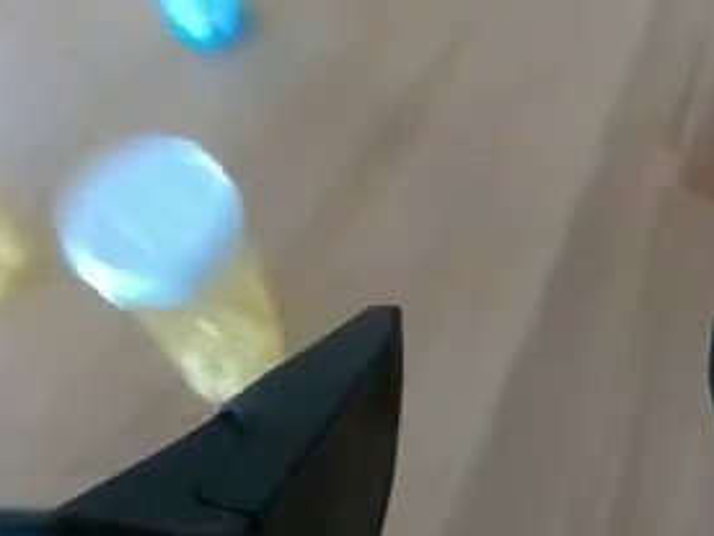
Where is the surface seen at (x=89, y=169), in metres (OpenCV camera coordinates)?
(-0.067, -0.026, 0.228)

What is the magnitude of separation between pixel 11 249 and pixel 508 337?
0.118m

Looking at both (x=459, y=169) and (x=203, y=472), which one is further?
(x=459, y=169)

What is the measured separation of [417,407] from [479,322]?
0.079 feet

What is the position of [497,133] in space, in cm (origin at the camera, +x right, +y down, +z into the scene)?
(3.7, -3.6, 21.7)

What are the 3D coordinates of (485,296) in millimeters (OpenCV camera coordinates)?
(30, 6, 194)

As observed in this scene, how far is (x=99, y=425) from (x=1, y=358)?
0.099 ft

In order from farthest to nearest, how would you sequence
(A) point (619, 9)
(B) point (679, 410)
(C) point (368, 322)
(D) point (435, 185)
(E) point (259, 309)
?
(B) point (679, 410), (A) point (619, 9), (D) point (435, 185), (E) point (259, 309), (C) point (368, 322)

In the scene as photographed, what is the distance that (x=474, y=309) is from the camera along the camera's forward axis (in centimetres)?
19.3

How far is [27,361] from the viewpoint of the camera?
202mm

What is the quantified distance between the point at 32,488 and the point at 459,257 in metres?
0.102

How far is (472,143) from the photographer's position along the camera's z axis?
21.6 centimetres

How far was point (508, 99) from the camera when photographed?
222 millimetres

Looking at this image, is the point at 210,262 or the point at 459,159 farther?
the point at 459,159

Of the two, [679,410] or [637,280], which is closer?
[679,410]

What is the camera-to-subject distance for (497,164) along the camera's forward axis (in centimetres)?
21.2

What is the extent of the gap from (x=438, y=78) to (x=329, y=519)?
17.2 cm

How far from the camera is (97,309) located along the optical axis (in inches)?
8.11

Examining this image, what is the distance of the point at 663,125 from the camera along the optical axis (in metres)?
0.388

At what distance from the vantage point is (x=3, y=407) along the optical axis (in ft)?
0.649

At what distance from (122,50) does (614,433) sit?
0.220m

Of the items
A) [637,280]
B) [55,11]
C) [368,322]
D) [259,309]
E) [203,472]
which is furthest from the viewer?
[637,280]

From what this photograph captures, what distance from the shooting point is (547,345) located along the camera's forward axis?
0.341 meters
